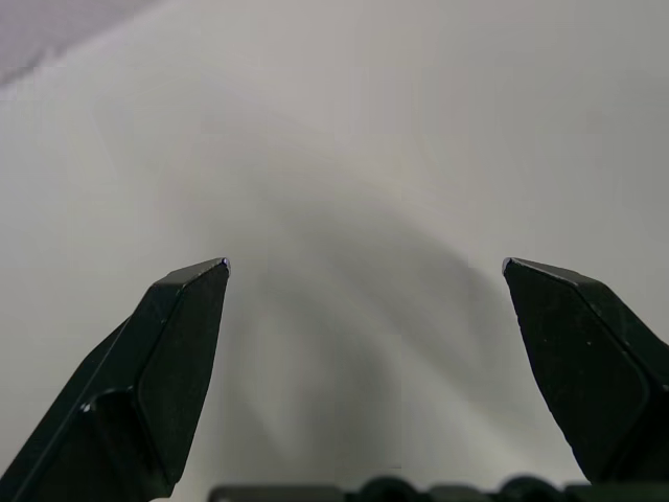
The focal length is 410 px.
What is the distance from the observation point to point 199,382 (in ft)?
0.263

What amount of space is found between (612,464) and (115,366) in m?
0.079

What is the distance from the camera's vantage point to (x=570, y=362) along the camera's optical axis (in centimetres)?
7.5

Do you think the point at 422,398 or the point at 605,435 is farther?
the point at 422,398

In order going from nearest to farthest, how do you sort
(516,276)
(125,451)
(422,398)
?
(125,451) < (516,276) < (422,398)

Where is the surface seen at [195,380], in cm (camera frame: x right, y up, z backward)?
(-2.6, -2.4, -7.8)

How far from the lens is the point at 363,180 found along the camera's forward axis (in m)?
0.168

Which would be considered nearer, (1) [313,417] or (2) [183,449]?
(2) [183,449]

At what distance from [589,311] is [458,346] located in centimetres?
6.0

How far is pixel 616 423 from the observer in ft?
0.212

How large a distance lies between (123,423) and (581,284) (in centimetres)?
8.1

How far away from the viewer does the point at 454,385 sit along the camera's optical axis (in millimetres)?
121

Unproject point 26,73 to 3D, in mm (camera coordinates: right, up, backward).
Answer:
(-186, 109, -248)

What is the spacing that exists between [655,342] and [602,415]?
1.5cm

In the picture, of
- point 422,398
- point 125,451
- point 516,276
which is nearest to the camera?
point 125,451

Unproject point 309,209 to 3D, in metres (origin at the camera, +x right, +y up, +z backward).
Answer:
(-0.009, 0.017, -0.164)

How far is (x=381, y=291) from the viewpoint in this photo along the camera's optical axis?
0.468 feet

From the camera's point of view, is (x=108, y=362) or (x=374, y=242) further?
(x=374, y=242)

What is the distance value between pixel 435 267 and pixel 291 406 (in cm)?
6.6

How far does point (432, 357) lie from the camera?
128 mm

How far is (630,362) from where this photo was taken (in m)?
0.062

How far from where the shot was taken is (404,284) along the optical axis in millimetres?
142
